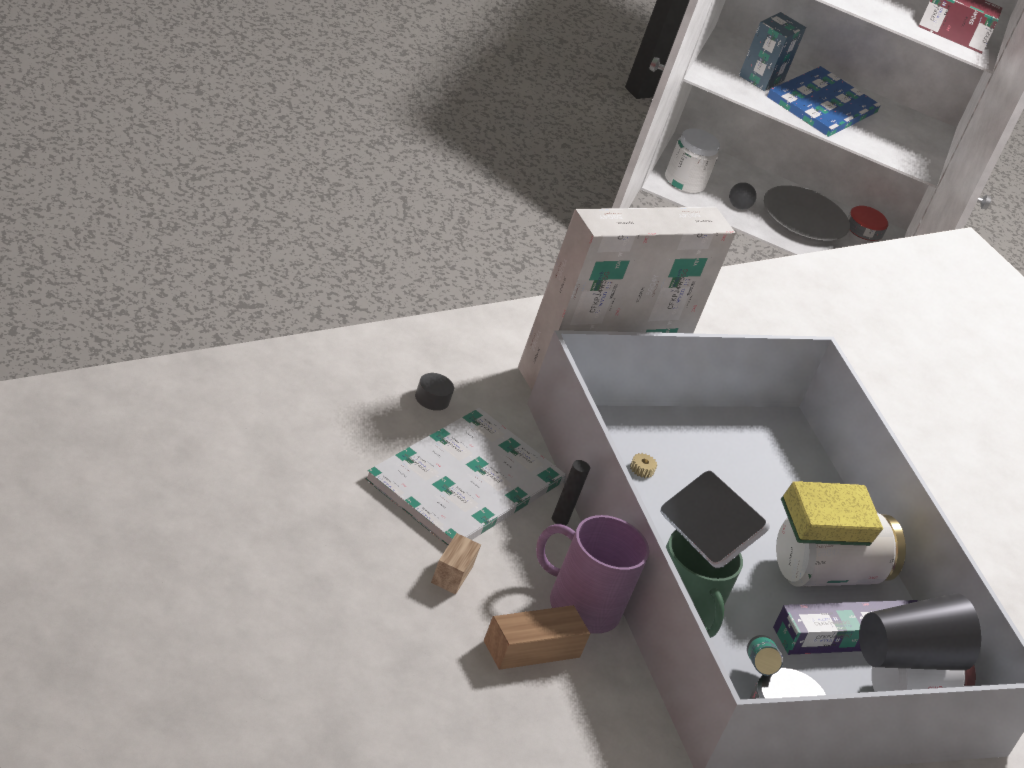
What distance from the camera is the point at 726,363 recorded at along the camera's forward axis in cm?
270.4

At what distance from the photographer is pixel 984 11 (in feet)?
13.052

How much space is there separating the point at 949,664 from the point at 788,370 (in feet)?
1.796

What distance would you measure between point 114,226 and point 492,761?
1840 mm

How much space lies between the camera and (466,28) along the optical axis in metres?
4.658

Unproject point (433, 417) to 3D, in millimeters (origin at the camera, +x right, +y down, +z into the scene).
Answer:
(-96, 41, 2579)

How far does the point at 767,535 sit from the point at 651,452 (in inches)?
7.12

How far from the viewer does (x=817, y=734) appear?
224.8cm

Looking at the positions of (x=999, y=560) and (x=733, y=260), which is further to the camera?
(x=733, y=260)

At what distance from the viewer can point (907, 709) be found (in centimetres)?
226.9

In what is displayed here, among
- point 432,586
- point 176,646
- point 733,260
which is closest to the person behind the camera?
point 176,646

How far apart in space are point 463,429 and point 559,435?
0.384ft

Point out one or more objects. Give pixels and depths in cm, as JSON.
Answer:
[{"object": "mug", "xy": [596, 569], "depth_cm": 230.6}]

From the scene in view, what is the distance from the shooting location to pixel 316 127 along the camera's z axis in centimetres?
417.8

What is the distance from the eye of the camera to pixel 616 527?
2372mm

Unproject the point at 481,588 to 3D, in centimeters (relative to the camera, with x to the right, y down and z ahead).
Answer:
(-3.4, 23.0, 236.9)

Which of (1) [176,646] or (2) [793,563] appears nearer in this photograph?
(1) [176,646]

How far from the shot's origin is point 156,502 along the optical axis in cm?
233.0
